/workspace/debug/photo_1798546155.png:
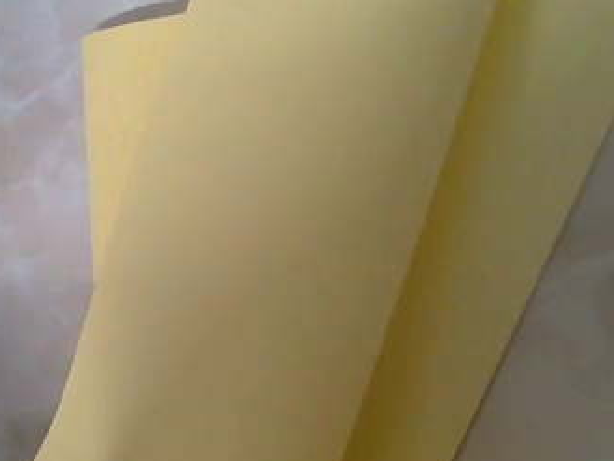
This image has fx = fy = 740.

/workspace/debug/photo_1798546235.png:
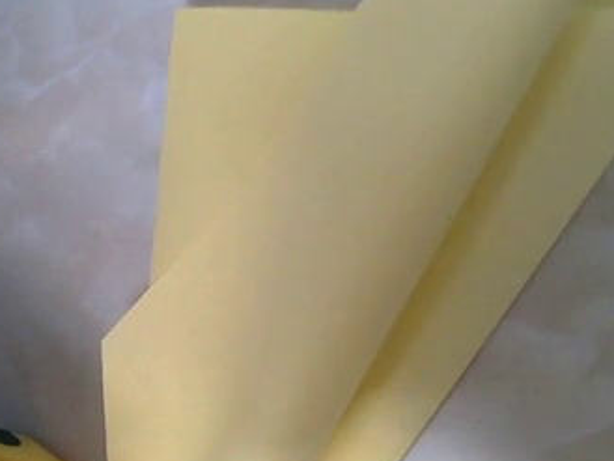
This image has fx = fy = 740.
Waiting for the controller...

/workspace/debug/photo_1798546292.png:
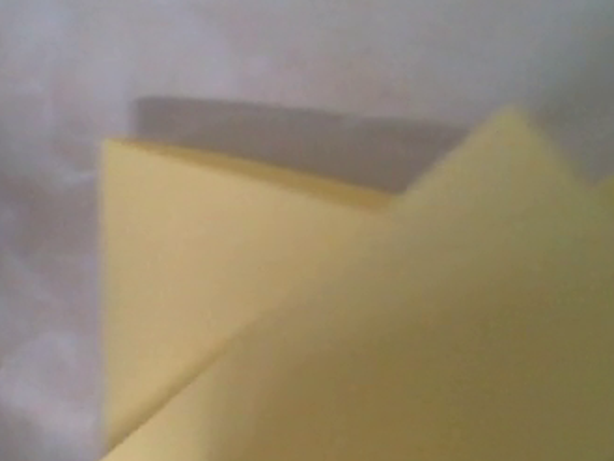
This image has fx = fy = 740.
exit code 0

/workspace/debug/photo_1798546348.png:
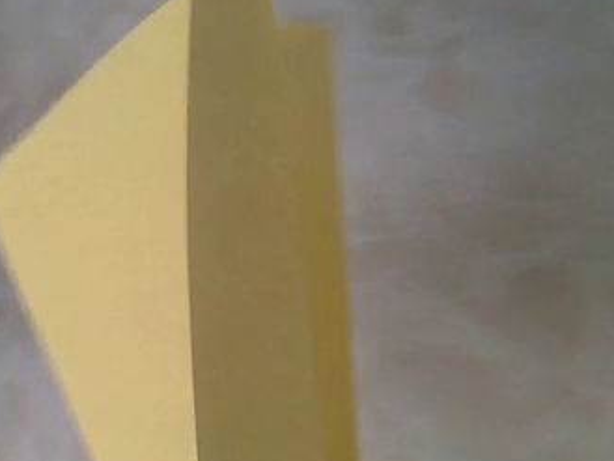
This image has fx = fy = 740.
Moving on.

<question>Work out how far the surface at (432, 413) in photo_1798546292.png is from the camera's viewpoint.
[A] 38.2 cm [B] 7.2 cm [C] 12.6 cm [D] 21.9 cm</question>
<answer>B</answer>
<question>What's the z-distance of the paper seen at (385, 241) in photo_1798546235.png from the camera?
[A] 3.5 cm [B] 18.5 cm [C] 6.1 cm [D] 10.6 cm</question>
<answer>D</answer>
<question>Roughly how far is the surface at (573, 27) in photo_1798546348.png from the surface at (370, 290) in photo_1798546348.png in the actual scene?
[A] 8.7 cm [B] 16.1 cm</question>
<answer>A</answer>
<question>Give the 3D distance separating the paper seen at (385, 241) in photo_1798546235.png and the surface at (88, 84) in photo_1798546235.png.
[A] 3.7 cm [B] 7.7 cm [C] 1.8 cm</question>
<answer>B</answer>
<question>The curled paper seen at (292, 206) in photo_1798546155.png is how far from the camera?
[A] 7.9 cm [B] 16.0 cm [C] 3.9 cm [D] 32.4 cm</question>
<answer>A</answer>
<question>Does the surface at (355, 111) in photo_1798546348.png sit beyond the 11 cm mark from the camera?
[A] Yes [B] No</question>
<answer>A</answer>
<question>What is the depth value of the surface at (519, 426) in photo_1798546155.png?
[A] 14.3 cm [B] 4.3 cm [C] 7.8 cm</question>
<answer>C</answer>
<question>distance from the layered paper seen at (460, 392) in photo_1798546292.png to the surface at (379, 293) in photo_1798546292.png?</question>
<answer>1.2 cm</answer>
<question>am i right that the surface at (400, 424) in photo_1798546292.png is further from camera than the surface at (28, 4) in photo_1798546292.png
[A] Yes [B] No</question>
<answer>B</answer>
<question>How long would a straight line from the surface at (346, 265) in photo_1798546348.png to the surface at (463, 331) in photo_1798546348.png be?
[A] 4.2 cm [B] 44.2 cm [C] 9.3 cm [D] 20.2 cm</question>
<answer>A</answer>
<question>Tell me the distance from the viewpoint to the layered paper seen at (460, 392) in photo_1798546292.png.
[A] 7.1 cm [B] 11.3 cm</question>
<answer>A</answer>
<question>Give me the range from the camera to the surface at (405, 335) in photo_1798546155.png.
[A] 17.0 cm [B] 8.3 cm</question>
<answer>B</answer>
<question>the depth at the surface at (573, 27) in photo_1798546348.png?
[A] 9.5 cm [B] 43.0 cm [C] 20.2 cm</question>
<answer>C</answer>
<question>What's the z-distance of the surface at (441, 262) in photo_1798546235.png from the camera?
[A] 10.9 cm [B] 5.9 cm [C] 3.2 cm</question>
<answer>A</answer>
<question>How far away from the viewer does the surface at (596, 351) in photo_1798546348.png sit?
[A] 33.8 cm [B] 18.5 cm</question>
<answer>B</answer>
